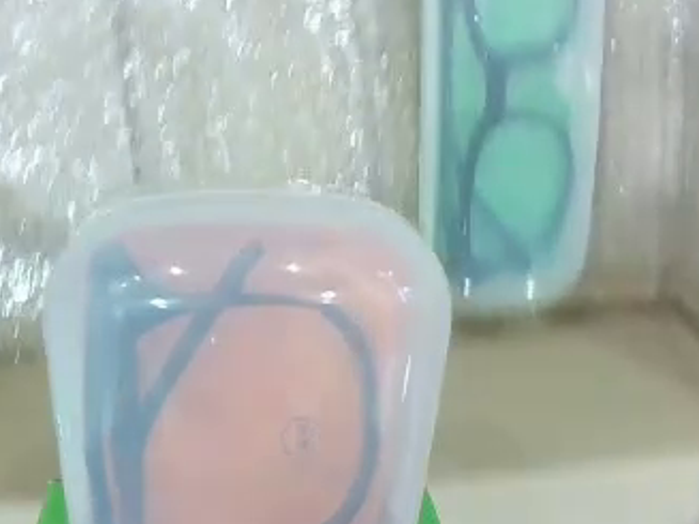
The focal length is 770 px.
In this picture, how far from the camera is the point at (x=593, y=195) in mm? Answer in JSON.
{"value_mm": 293}
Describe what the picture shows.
Two translucent cases, one pink and one green, each seem to hold a pair of dark-framed glasses, with clear crinkly plastic and a beige box-like surface behind them.
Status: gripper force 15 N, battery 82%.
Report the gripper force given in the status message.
15 N
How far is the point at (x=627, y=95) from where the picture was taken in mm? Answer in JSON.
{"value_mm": 277}
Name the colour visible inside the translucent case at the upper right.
It is a minty green.
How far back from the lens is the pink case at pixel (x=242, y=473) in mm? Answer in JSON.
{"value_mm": 112}
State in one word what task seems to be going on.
Packing
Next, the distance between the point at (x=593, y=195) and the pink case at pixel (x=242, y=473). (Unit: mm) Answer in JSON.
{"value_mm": 221}
